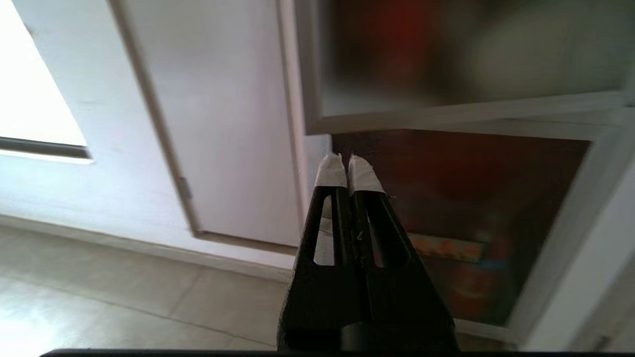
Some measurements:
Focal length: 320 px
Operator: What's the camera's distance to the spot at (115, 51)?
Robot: About 42.4 in.
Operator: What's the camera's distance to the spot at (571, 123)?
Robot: About 25.8 in.
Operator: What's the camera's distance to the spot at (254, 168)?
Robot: About 48.7 in.
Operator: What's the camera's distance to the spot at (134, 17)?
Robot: About 40.2 in.
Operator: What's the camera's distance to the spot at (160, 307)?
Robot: About 56.7 in.
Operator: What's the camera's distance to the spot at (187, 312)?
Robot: About 55.5 in.
